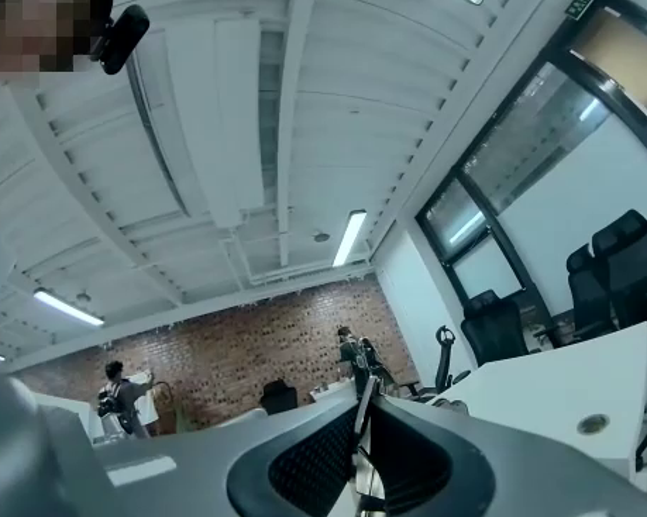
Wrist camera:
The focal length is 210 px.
Prompt: Check whether the distance from the camera to the spot at pixel <279, 121> is below 0.8 m.
Response: no

Prompt: In this picture, how far from the camera is the spot at pixel <210, 268>? [meters]
Response: 2.87 m

Prompt: Camera distance of the spot at pixel <467, 323>? [meters]
Response: 1.38 m

Prompt: Compare the spot at pixel <395, 234> with the spot at pixel <324, 234>: which one is closer to the camera?
Response: the spot at pixel <324, 234>

Prompt: Determine whether the spot at pixel <499, 165> is positioned farther from the camera than the spot at pixel <326, 381>.
Response: no

Prompt: Judging from the image, how far is the spot at pixel <395, 234> from the spot at pixel <499, 165>? [meters]
Response: 1.65 m

